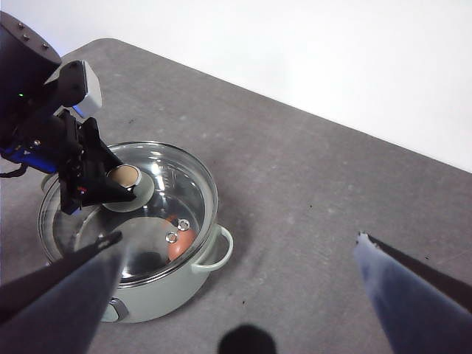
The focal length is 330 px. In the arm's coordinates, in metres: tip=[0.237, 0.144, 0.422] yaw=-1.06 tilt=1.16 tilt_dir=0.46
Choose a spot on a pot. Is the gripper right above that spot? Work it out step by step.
Pot: pixel (147, 295)
Where the gripper would land: below the picture
Error right in the picture ≈ -0.077 m
Error up in the picture ≈ 0.112 m
Picture right, in the arm's axes = (cos(yaw), sin(yaw)) = (cos(-1.06), sin(-1.06)) = (0.489, -0.872)
Picture up, in the arm's axes = (-sin(yaw), cos(yaw)) = (0.872, 0.489)
Move = error right * picture right + error up * picture up = -0.077 * (0.489, -0.872) + 0.112 * (0.872, 0.489) = (0.060, 0.122) m
New position = tip + move = (0.237, 0.144) + (0.060, 0.122) = (0.297, 0.266) m
Length of the move = sqrt(0.060^2 + 0.122^2) = 0.136 m
Lined up (within 0.02 m)? 0.136 >= 0.02, so no
